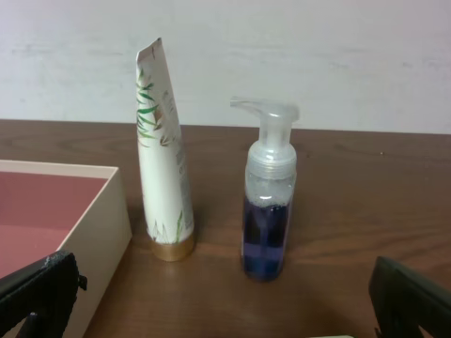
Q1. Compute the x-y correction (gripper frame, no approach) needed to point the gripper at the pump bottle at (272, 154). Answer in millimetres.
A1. 41 millimetres right, 22 millimetres down

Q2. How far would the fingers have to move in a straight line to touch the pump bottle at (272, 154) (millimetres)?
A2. approx 165 millimetres

